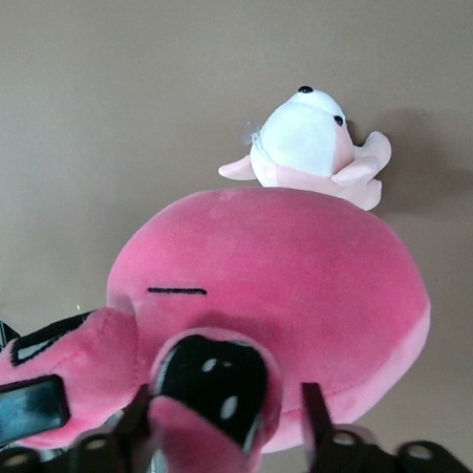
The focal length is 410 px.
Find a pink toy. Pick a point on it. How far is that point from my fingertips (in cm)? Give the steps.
Where the fingertips would meet: pixel (229, 401), depth ≈ 16.4 cm
Pink toy: pixel (248, 294), depth ≈ 16.6 cm
Forward = object depth - fingertip depth = 16.6 - 16.4 = 0.2 cm
Right of the fingertips ≈ 0.7 cm
Down from the fingertips ≈ -4.3 cm
Total distance = sqrt(forward^2 + right^2 + down^2) = sqrt(0.2^2 + 0.7^2 + (-4.3)^2) = 4.4 cm
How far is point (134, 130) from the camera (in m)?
0.74
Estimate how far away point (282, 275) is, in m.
0.17
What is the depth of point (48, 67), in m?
0.85
